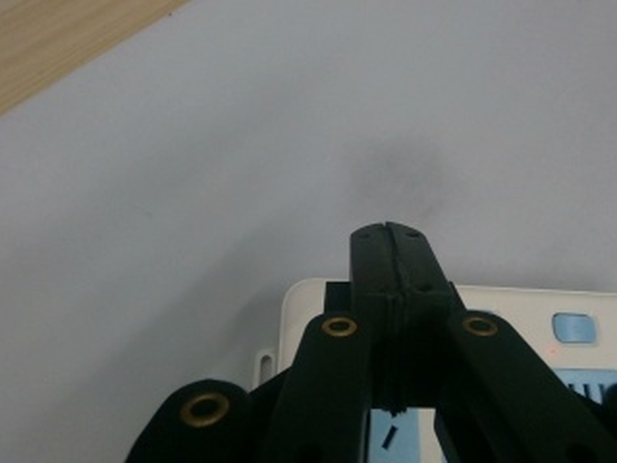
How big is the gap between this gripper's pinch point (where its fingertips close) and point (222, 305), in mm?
95

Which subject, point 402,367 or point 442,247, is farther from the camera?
point 442,247

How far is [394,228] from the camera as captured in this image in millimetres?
101

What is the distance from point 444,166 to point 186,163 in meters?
0.131

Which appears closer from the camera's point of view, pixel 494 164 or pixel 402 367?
pixel 402 367

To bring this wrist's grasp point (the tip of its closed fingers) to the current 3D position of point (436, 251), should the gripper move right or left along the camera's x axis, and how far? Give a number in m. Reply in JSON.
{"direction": "right", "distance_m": 0.043}

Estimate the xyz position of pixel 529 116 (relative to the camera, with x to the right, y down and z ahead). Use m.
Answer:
(0.129, -0.067, 0.233)

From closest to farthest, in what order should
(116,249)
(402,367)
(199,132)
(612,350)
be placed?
(402,367), (612,350), (116,249), (199,132)

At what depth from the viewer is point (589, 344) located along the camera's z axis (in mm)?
156

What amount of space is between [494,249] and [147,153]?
0.578 feet

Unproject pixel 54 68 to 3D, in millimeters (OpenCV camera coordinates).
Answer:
(-135, -87, 235)

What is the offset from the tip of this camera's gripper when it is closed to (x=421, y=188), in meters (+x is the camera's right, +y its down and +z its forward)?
(0.038, -0.030, 0.099)

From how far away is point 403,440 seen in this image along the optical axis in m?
0.142

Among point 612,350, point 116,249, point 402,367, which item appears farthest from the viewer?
point 116,249

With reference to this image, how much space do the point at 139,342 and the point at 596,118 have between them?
27.3 cm

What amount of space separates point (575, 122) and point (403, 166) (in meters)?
0.114

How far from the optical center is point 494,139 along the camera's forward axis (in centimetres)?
22.5

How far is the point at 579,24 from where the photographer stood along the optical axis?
0.263 m

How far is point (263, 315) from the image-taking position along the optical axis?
0.184 metres

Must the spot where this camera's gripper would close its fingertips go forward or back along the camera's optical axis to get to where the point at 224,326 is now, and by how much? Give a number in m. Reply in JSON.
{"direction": "forward", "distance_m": 0.069}

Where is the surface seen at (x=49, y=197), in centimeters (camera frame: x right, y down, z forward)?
(-11.6, -1.5, 19.8)

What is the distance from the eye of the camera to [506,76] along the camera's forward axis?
0.795 feet

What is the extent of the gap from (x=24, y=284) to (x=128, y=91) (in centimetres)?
10.4

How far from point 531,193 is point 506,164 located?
0.021 m

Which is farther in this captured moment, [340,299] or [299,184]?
[299,184]

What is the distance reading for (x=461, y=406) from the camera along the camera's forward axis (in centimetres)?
6.5

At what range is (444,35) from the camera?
25.0 centimetres
